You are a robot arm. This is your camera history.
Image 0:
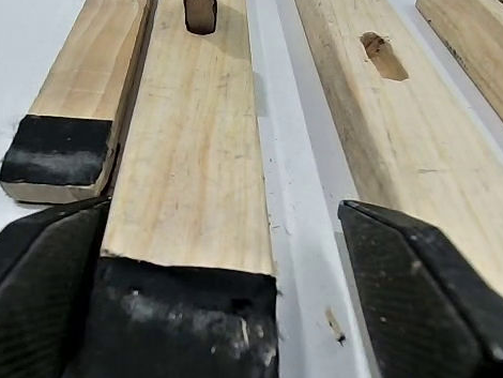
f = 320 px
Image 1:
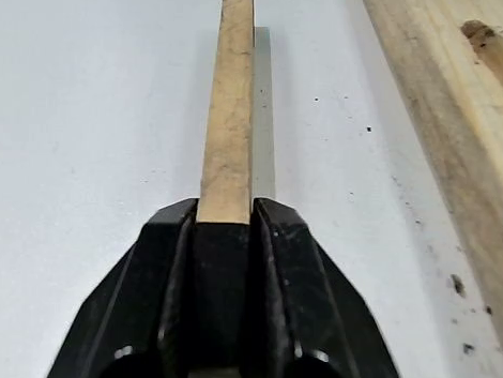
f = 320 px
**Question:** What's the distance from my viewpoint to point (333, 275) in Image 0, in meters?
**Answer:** ~0.099m

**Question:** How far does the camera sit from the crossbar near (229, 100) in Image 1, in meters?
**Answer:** ~0.099m

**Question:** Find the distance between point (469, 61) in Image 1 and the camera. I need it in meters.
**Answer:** ~0.098m

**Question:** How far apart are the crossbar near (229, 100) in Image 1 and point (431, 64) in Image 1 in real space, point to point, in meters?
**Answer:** ~0.062m

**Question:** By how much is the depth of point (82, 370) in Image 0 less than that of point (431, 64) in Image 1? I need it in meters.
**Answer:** 0.041m

